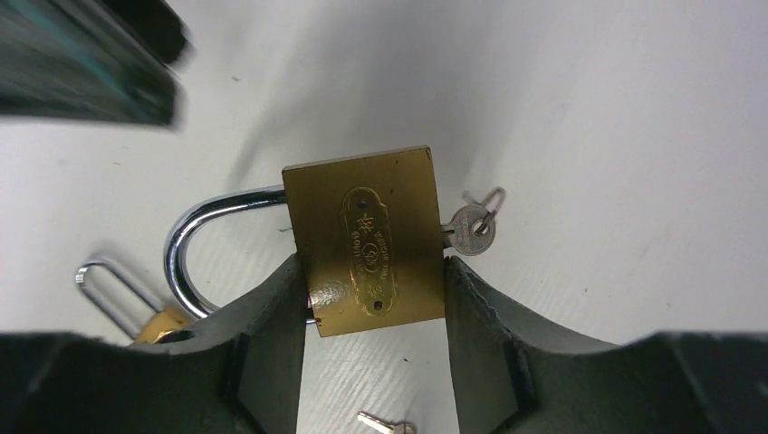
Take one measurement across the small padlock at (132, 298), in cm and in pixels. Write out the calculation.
Real span ≈ 2.6 cm
Opposite edges: (114, 323), (142, 285)
Span in the image = √((142 - 114)² + (323 - 285)²) = 47 px
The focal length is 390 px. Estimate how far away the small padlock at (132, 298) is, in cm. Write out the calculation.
Depth = focal length · real span / span in the image = 390 · 2.6 / 47 = 21.6 cm
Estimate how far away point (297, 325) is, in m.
0.12
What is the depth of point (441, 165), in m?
0.20
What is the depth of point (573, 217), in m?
0.20
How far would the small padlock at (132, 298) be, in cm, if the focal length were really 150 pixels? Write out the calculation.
Depth = focal length · real span / span in the image = 150 · 2.6 / 47 = 8.3 cm
